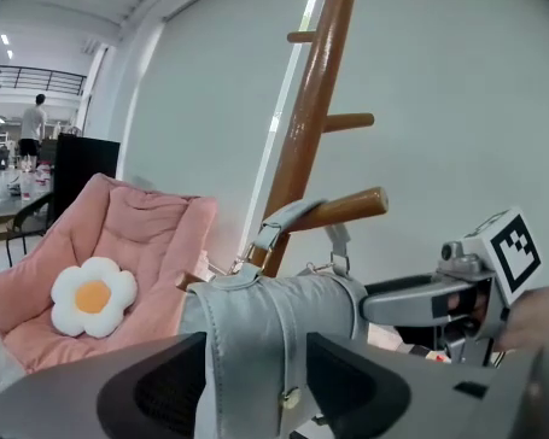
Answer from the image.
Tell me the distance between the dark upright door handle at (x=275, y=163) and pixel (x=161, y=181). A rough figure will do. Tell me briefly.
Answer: There isn't a dark upright door handle in this view.
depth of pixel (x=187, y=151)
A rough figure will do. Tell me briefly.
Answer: Pixel (x=187, y=151) sits about 98 cm away.
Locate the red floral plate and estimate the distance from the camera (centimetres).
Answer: The camera can't see the red floral plate from here.
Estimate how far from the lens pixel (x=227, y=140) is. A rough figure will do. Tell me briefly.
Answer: Somewhere near 83 cm.
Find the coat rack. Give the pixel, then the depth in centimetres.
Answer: (x=316, y=97), 16 cm
